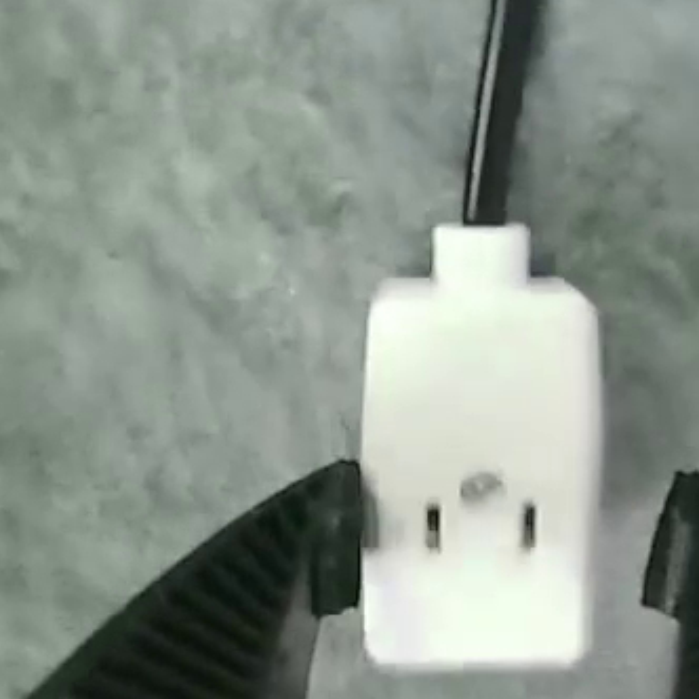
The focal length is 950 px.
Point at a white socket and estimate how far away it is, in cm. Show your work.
Location: (483, 411)
Endpoints: (361, 448), (601, 448)
Apparent span = 601 − 361 = 240 px
True span ≈ 3.0 cm
Distance = focal length × true span ÷ apparent span = 950 × 3.0 ÷ 240 = 11.9 cm
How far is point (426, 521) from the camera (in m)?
0.120
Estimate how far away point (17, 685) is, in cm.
17.1
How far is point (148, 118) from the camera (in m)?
0.117
